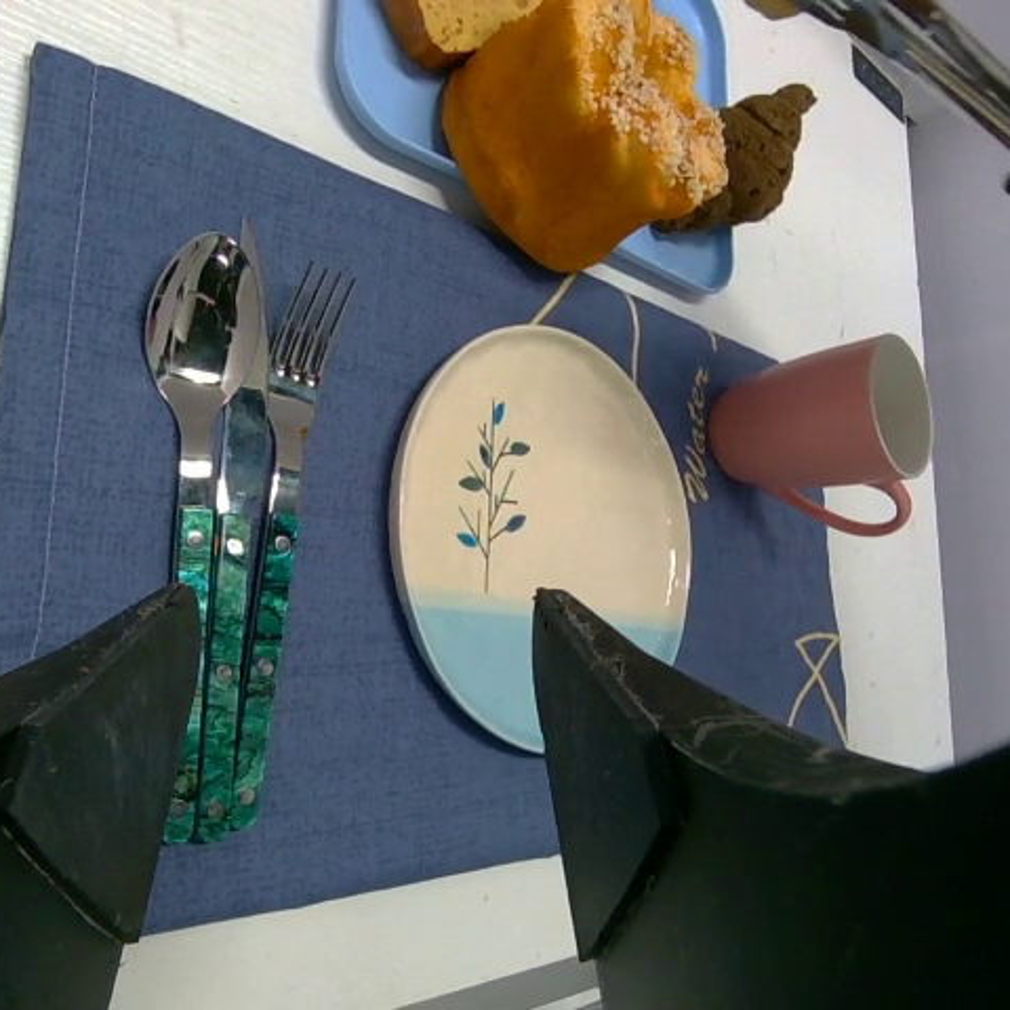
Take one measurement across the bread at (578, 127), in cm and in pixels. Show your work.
Physical size ≈ 12.3 cm
Endpoints: (469, 186), (696, 65)
Apparent size = √((696 − 469)² + (186 − 65)²) = 257 px
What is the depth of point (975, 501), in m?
0.758
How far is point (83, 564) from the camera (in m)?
0.271
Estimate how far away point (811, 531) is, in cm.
57.4
